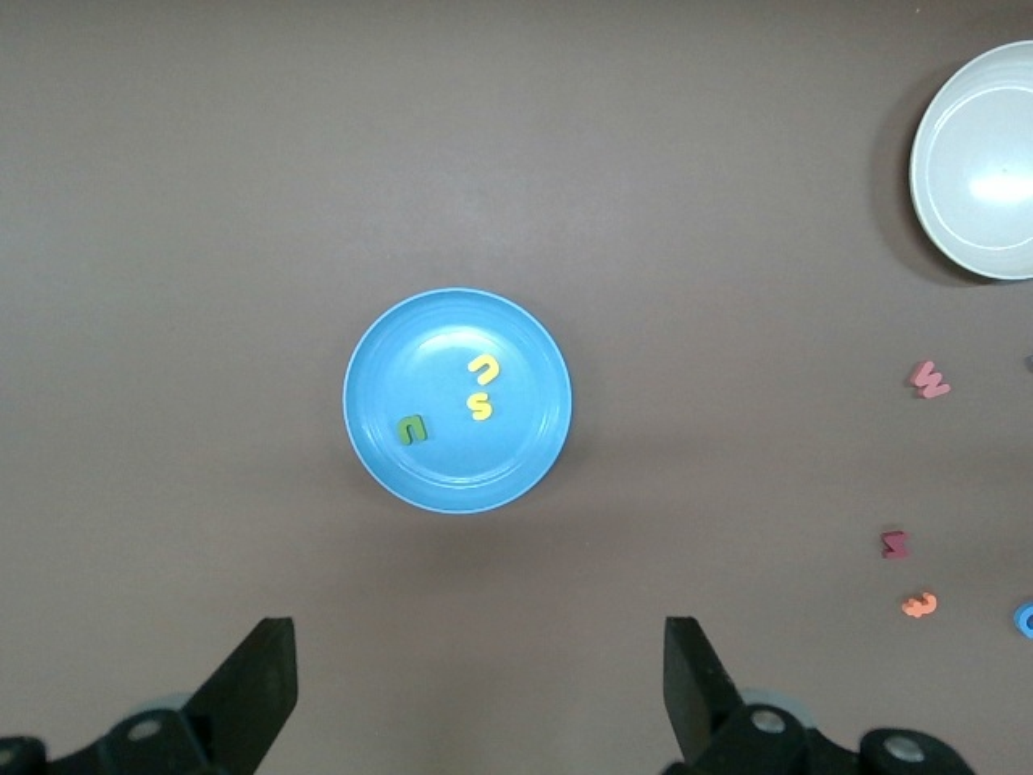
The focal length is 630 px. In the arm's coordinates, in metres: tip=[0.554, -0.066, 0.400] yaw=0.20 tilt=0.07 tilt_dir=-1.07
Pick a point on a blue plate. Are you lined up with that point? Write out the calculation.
Blue plate: pixel (438, 347)
Where the gripper would land: (501, 395)
Offset right in the picture ≈ -0.054 m
Offset up in the picture ≈ 0.044 m
Picture right, in the arm's axes = (cos(yaw), sin(yaw)) = (cos(0.20), sin(0.20)) = (0.980, 0.199)
Picture up, in the arm's axes = (-sin(yaw), cos(yaw)) = (-0.199, 0.980)
Move = offset right × picture right + offset up × picture up = -0.054 × (0.980, 0.199) + 0.044 × (-0.199, 0.980) = (-0.062, 0.032) m
New position = tip + move = (0.554, -0.066) + (-0.062, 0.032) = (0.492, -0.034) m
Distance to move = √((-0.062)² + 0.032²) = 0.070 m
Lined up (within 0.02 m)? 0.070 ≥ 0.02, so no
